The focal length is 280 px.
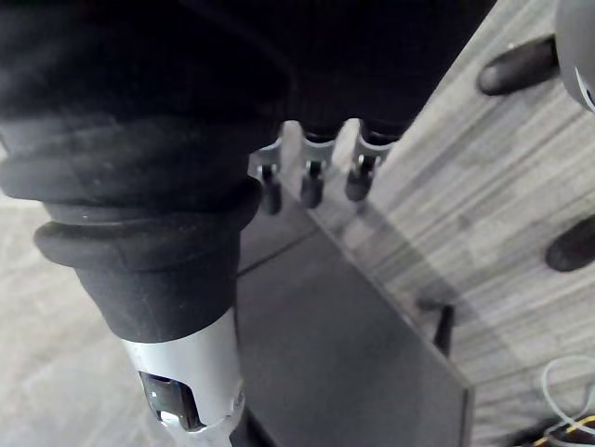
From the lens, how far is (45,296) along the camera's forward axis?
9.58 inches

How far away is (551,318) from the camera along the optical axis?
57.8 cm

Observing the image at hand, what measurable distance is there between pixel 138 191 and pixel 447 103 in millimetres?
640

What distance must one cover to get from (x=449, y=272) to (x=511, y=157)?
272mm

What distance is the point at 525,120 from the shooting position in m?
0.489

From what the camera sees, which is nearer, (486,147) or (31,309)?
(31,309)

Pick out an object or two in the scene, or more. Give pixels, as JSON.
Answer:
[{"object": "dark cabinet", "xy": [344, 354]}]

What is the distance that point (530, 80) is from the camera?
1.467 ft

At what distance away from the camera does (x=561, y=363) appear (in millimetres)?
595

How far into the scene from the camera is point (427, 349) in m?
0.510

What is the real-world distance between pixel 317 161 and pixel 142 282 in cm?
12.7

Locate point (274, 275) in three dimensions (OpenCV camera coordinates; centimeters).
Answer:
(-2.1, 5.8, 40.8)

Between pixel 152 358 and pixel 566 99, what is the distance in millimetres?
675

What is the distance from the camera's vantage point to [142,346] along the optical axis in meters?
0.064

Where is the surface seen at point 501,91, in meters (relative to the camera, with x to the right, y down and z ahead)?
(0.366, -0.248, 0.476)

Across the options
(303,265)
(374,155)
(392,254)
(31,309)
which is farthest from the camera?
(392,254)

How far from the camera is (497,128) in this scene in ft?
1.684

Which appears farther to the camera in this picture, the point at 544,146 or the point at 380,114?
the point at 544,146
